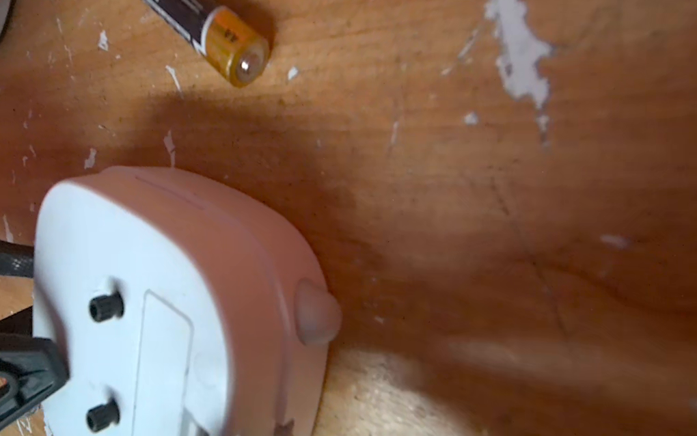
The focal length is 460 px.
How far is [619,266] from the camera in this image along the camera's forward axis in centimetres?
9.2

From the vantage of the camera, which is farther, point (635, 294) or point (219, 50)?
point (219, 50)

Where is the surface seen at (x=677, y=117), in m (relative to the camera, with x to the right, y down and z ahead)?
(0.049, -0.015, 0.086)

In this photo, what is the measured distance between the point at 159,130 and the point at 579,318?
0.408 feet

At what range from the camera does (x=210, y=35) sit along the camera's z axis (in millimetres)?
112

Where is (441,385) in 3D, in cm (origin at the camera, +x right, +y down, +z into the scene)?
(1.9, 3.5, 11.0)

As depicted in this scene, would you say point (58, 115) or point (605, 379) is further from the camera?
point (58, 115)

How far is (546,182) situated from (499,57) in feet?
0.077

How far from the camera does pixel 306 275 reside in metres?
0.115

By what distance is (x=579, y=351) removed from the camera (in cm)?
9.6

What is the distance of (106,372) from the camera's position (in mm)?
111

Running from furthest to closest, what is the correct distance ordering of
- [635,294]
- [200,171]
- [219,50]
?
[200,171] → [219,50] → [635,294]

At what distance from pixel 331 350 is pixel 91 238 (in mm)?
70

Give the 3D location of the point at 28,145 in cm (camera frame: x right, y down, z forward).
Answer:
(-15.7, -3.3, 19.6)

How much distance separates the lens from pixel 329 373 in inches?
4.89

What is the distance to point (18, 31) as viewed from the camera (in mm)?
188

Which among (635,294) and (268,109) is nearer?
(635,294)

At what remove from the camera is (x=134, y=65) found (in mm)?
149

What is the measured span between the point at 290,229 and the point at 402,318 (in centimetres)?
3.4

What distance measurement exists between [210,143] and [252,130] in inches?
0.68

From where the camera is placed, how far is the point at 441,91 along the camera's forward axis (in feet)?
0.334

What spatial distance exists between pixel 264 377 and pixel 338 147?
2.10 inches

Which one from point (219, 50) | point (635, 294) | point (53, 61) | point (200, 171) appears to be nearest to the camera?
point (635, 294)
